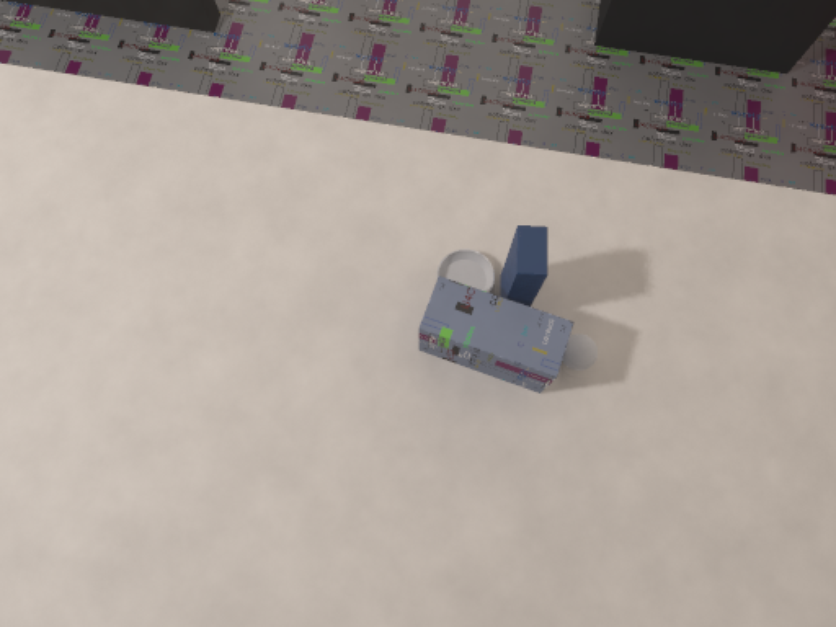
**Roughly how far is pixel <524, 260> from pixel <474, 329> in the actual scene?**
About 4 inches.

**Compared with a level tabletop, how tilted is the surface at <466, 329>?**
About 0 degrees.

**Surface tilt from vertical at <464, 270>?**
About 90 degrees.

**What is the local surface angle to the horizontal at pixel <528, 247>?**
About 0 degrees.

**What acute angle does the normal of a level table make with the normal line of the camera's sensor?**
About 17 degrees.

